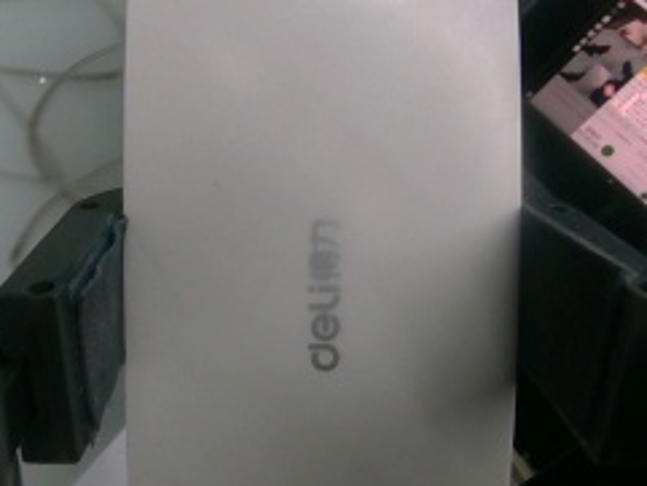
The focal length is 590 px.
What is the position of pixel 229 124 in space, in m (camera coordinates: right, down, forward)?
(-0.014, -0.018, 0.087)

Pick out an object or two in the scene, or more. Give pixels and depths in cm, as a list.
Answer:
- white eraser [320,216]: 8.8 cm

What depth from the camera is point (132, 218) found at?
86 millimetres

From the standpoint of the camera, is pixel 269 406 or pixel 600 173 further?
pixel 600 173

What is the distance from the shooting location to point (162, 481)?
87 mm

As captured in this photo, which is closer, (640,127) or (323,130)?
(323,130)

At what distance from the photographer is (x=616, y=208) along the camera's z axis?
1483 mm

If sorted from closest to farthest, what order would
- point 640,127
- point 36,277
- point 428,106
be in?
point 36,277 < point 428,106 < point 640,127

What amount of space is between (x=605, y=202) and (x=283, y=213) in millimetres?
1571

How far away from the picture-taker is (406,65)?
89 millimetres

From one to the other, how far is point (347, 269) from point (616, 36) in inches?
63.20

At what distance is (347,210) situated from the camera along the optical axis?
0.089 m

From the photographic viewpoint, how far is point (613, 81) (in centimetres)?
145.3

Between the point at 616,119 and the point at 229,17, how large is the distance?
156.8 cm

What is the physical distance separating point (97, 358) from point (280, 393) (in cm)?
2.7

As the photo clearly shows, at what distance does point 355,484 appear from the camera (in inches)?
3.52

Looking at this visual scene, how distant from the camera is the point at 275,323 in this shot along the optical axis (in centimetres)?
8.8

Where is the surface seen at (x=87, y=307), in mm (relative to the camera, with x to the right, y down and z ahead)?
(-29, 8, 71)
